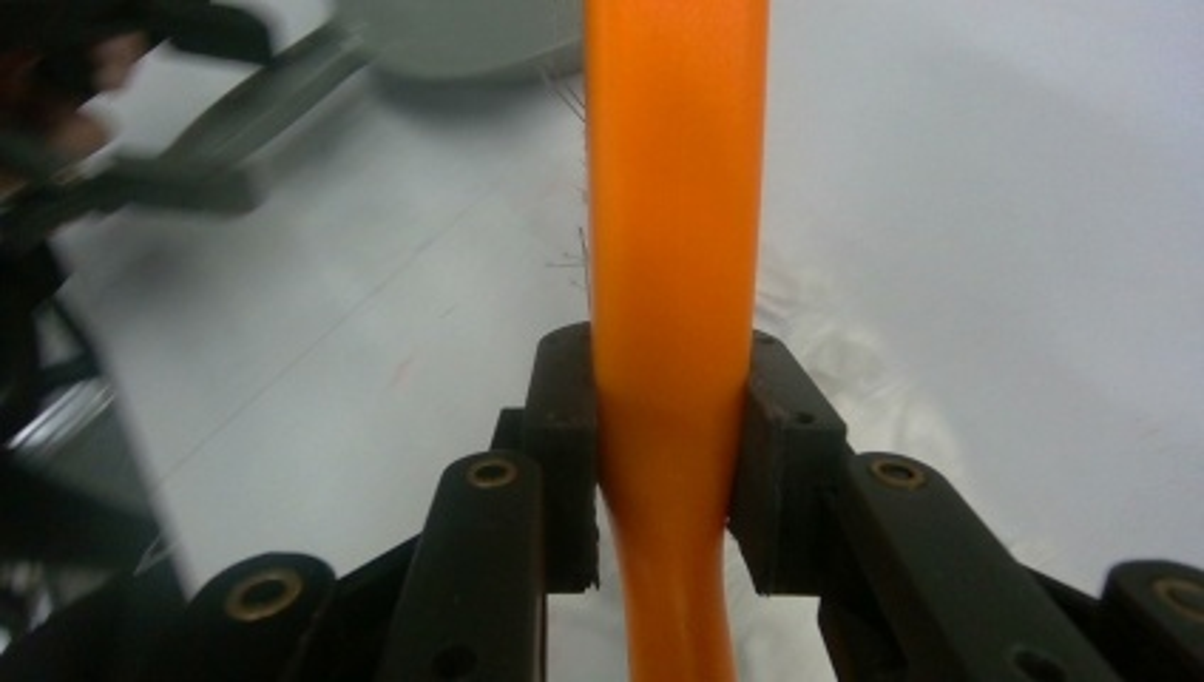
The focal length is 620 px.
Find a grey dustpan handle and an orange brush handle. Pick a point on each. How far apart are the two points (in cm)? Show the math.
Grey dustpan handle: at (262, 106), depth: about 26.3 cm
Orange brush handle: at (674, 52), depth: about 7.3 cm
Difference in the image plane: about 16.7 cm
Depth difference = 26.3 - 7.3 = 19.0 cm
Straight-line distance = sqrt(difference in the image plane^2 + depth difference^2) = sqrt(16.7^2 + 19.0^2) = 25.3 cm
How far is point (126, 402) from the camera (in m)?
0.279
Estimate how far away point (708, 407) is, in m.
0.084
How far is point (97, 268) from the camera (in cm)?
31.1
